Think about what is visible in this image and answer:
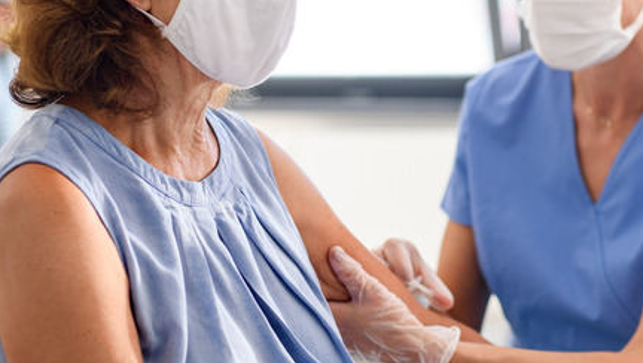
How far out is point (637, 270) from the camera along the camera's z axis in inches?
60.3

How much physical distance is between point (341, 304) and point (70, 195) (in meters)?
0.43

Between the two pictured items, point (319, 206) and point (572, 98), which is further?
point (572, 98)

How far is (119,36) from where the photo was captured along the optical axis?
46.8 inches

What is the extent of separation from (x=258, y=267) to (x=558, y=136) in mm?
589

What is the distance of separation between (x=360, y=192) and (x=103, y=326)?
360 centimetres

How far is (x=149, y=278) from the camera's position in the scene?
1.10 meters

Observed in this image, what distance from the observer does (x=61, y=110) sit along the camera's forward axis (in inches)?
45.4

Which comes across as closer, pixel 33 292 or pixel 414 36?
pixel 33 292

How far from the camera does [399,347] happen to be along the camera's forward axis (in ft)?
4.52

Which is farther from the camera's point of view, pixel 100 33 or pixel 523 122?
pixel 523 122

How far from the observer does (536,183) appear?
1.64 metres

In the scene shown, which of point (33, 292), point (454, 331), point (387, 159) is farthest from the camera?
point (387, 159)

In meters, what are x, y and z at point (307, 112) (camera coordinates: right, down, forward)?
(-0.05, -0.26, 4.98)

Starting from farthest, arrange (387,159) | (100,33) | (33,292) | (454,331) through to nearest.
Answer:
(387,159) → (454,331) → (100,33) → (33,292)

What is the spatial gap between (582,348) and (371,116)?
3327mm

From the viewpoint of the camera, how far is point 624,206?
157cm

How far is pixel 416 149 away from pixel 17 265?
11.5 feet

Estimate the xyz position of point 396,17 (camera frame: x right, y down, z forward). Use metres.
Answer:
(0.29, -0.64, 5.04)

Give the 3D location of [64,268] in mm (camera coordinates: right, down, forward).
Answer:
(-192, 66, 1004)

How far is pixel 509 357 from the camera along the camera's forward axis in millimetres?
1393

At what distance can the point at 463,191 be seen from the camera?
67.8 inches

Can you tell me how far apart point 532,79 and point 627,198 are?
26 centimetres
